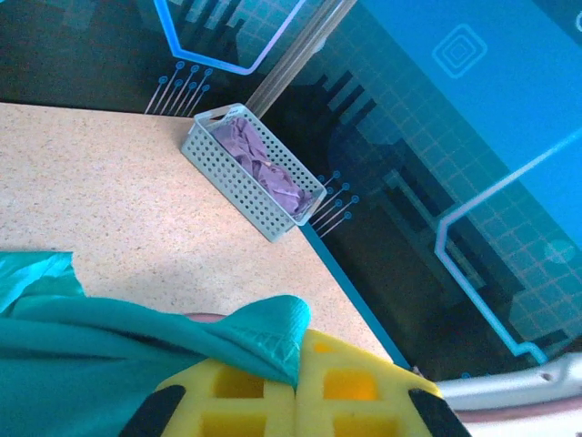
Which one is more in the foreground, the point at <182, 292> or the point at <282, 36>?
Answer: The point at <182, 292>.
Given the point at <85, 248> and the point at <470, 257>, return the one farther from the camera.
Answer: The point at <470, 257>.
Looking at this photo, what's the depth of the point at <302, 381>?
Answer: 65 mm.
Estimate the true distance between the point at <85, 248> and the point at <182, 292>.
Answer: 143 mm.
